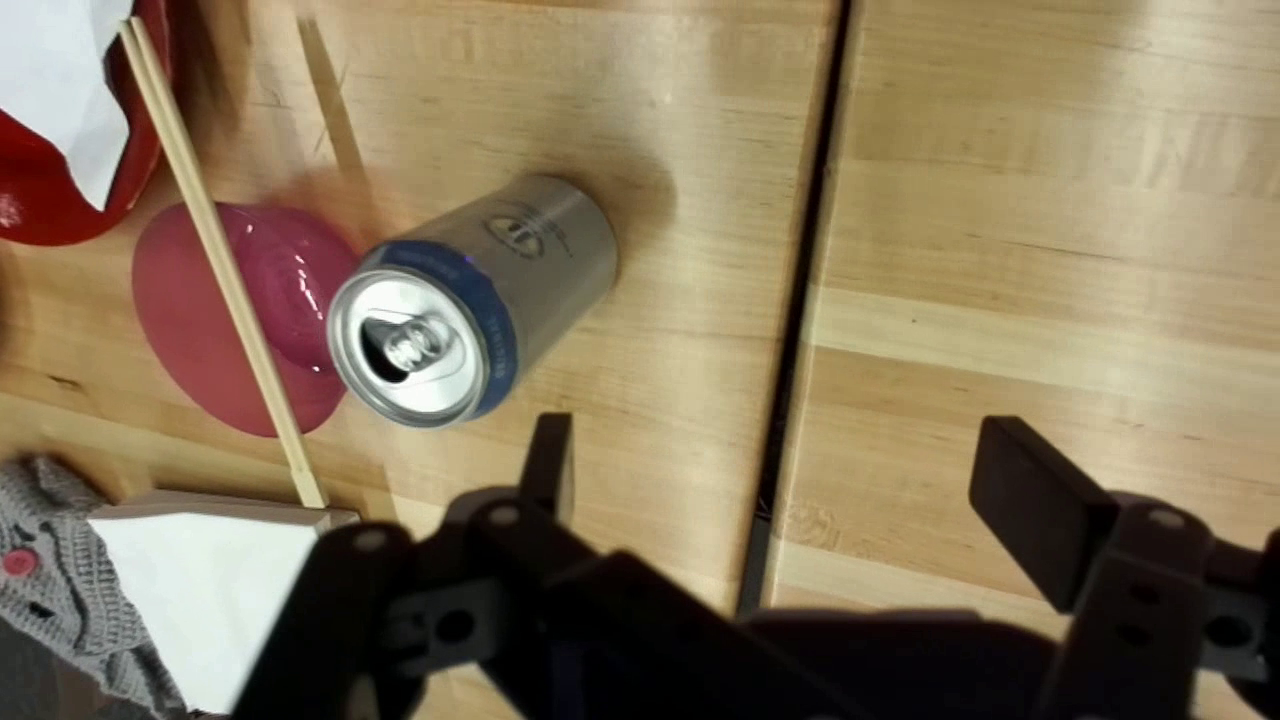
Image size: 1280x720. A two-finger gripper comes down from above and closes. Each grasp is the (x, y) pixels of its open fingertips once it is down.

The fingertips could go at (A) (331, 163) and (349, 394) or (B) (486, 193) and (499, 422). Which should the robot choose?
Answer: B

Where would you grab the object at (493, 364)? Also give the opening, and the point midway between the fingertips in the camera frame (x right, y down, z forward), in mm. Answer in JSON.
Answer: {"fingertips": [[383, 207], [531, 412]], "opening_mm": 85, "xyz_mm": [-62, -17, 252]}

